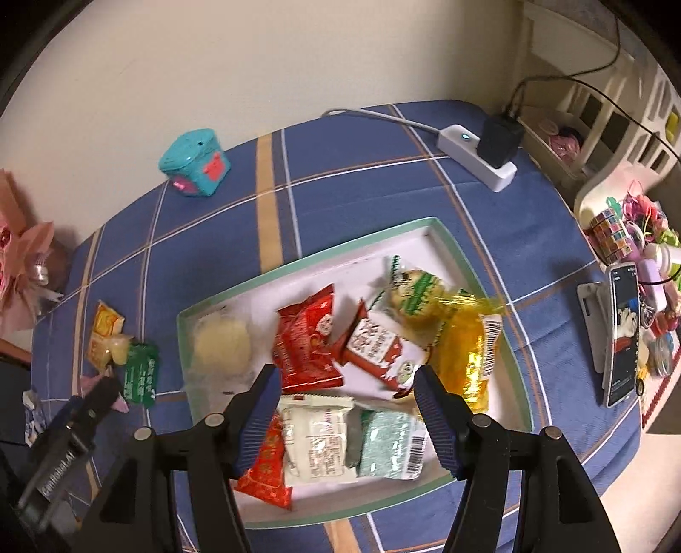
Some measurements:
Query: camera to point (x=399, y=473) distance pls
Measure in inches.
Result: Around 6.8 in.
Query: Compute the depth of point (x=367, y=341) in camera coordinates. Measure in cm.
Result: Around 21.3 cm.
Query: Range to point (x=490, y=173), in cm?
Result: Around 27.3 cm.
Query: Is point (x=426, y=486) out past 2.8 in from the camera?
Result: Yes.
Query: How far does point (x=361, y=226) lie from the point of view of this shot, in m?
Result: Around 0.283 m.
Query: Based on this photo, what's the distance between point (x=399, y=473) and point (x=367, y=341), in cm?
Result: Around 11.5 cm.
